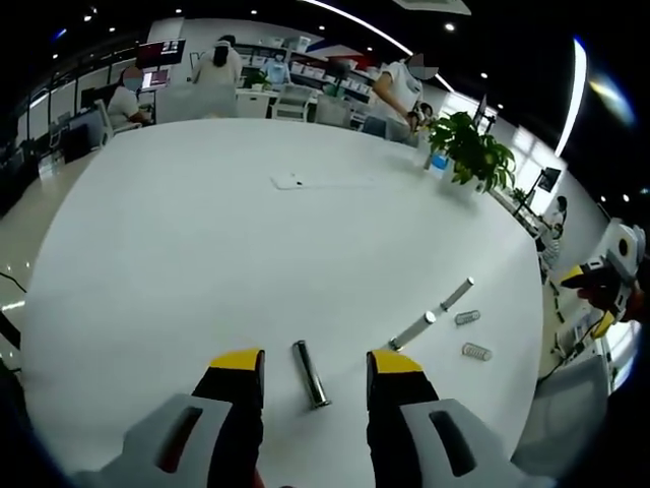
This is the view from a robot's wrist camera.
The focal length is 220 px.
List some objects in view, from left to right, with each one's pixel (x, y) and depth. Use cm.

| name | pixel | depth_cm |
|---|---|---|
| white office chair | [185, 102] | 66.4 |
| white cabinet | [248, 106] | 208.0 |
| green potted plant | [258, 80] | 238.3 |
| white office chair | [291, 103] | 231.2 |
| silver metal rod | [315, 389] | 14.0 |
| white office chair | [330, 111] | 200.1 |
| silver metal rod | [399, 342] | 18.4 |
| silver metal rod | [467, 284] | 21.7 |
| metal spring | [469, 349] | 20.6 |
| green potted plant | [478, 162] | 53.0 |

